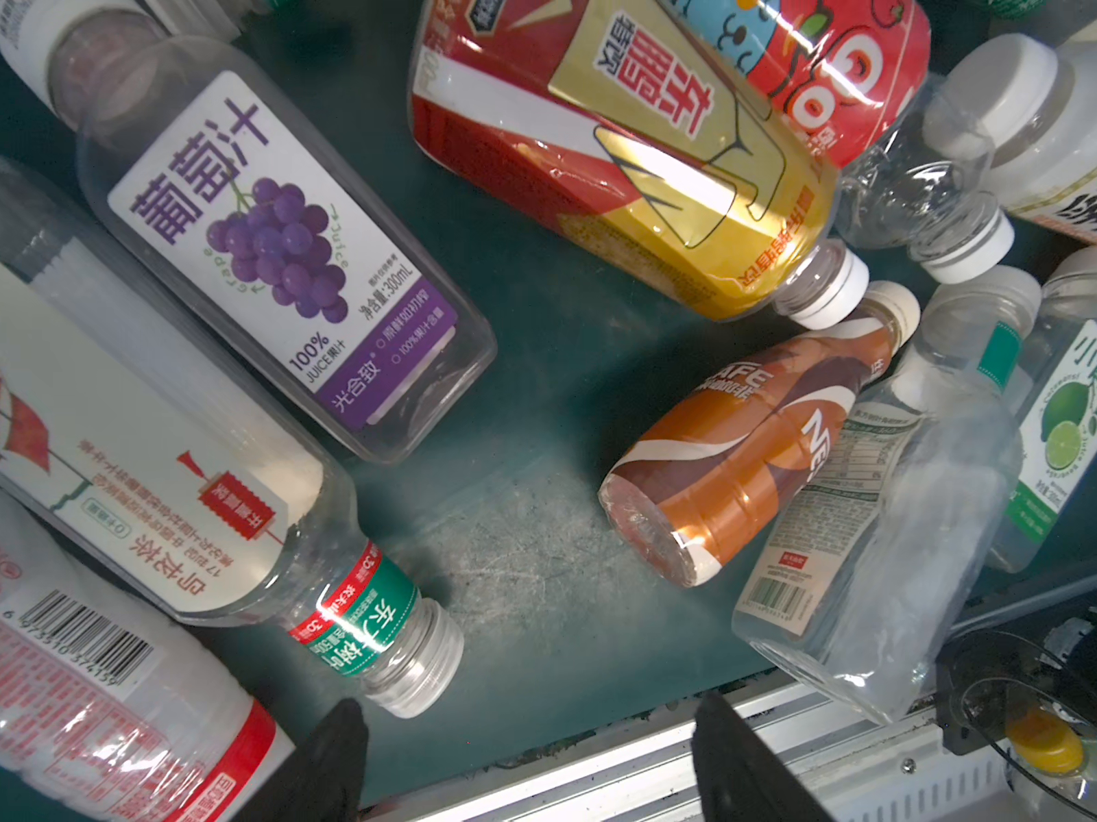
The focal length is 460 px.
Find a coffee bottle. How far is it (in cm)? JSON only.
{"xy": [740, 440], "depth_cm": 18.5}
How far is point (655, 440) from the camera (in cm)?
19.1
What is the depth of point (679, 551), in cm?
18.0
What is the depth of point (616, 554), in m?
0.23
